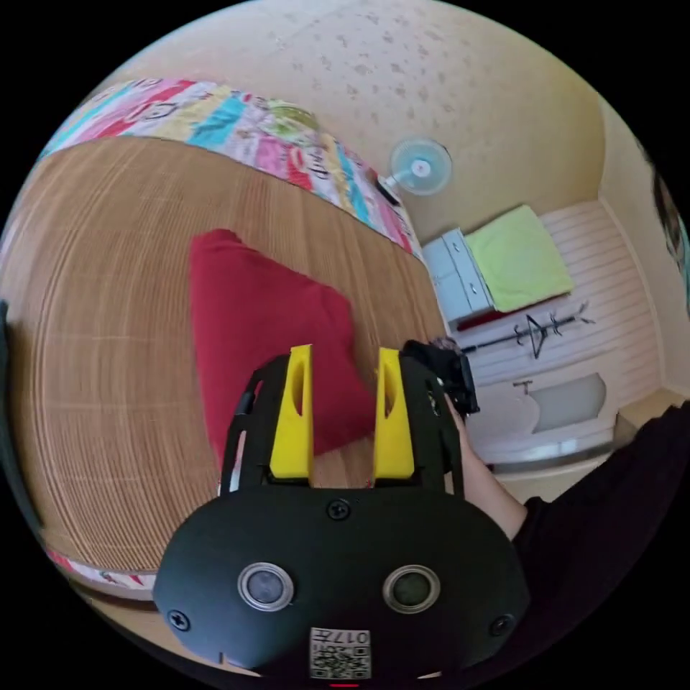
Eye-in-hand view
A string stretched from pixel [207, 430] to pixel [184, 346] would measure 12 centimetres.
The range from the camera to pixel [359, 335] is 47 centimetres.
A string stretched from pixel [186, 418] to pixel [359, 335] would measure 38 centimetres.
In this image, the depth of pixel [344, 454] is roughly 34 centimetres.
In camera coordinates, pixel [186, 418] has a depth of 20 centimetres.
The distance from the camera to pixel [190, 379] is 22 centimetres.
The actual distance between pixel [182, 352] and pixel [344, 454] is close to 31 centimetres.
